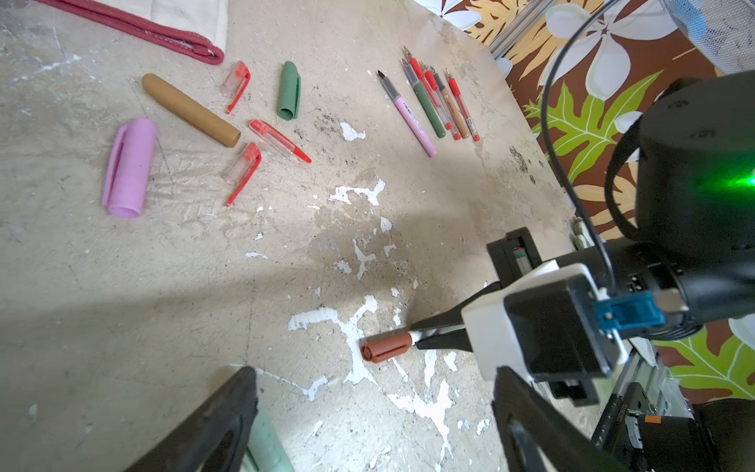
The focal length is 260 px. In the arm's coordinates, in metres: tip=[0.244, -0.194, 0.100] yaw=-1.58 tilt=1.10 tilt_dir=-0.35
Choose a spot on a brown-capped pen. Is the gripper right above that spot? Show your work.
Brown-capped pen: at (389, 347)
Where the gripper would land: (295, 388)
Error right in the image ≈ 0.063 m
Error up in the image ≈ 0.026 m
Image right, in the arm's axes = (cos(yaw), sin(yaw)) = (cos(-1.58), sin(-1.58)) = (-0.009, -1.000)
Image up, in the arm's axes = (-sin(yaw), cos(yaw)) = (1.000, -0.009)
Move = error right × image right + error up × image up = 0.063 × (-0.009, -1.000) + 0.026 × (1.000, -0.009) = (0.025, -0.063) m
New position = tip + move = (0.244, -0.194) + (0.025, -0.063) = (0.269, -0.257) m
Distance to move = √(0.025² + (-0.063)²) = 0.068 m
Lined up (within 0.02 m)? 0.068 ≥ 0.02, so no
